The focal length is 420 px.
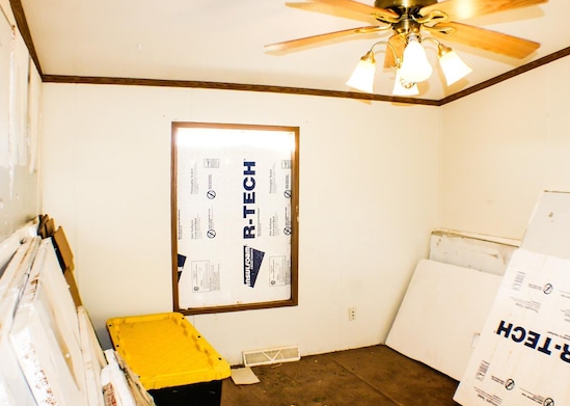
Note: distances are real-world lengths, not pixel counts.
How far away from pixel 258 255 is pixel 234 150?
2.93 ft

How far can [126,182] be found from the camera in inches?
126

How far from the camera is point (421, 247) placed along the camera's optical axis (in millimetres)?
3924

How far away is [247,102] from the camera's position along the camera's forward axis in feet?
11.2

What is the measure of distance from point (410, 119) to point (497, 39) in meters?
2.24

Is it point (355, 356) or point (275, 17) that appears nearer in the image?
point (275, 17)

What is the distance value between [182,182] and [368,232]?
1670 millimetres

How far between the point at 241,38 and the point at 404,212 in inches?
88.3

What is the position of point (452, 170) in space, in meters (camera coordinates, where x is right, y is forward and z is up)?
(1.53, 3.78, 0.30)

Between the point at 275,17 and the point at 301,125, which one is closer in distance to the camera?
the point at 275,17

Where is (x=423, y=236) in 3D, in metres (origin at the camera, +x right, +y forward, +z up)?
(1.31, 3.92, -0.31)

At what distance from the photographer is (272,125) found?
348cm

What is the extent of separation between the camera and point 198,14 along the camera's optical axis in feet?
6.75

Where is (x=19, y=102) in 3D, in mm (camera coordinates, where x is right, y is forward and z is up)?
(-1248, 2018, 475)

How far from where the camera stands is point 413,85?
1.78 meters

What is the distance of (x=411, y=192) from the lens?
3872 millimetres

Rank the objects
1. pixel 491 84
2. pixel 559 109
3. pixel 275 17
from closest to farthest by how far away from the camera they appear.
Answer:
1. pixel 275 17
2. pixel 559 109
3. pixel 491 84

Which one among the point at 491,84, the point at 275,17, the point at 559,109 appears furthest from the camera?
the point at 491,84

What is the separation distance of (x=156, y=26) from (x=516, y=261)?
2.66 m

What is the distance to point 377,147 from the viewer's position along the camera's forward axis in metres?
3.75

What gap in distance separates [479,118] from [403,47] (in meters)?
1.99

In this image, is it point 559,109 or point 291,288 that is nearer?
point 559,109

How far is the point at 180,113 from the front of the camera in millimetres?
3284
